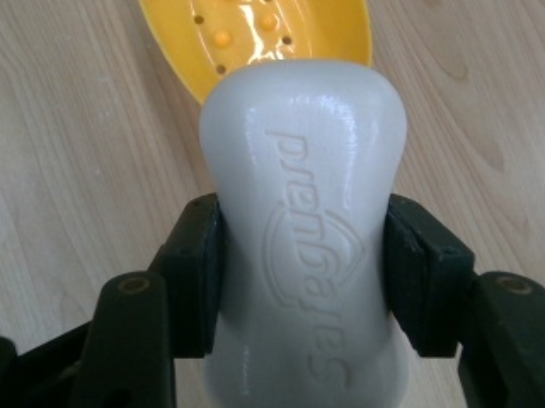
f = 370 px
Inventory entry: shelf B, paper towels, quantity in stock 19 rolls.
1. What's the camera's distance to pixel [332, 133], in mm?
approx. 67 mm
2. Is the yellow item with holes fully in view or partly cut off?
It is partly cut off by the top edge of the photo.
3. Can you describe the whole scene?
A black gripper has its two fingers on either side of a white bar of soap with the word Safeguard pressed into it. Behind the bar is a shiny yellow dish with small holes and raised bumps. The surface below is light brown with a wood grain pattern.
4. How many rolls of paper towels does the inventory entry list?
19 rolls
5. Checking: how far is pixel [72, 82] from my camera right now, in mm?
approx. 174 mm
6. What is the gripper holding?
A white Safeguard soap bar
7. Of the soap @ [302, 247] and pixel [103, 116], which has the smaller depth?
the soap @ [302, 247]
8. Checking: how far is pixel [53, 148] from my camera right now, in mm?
approx. 172 mm
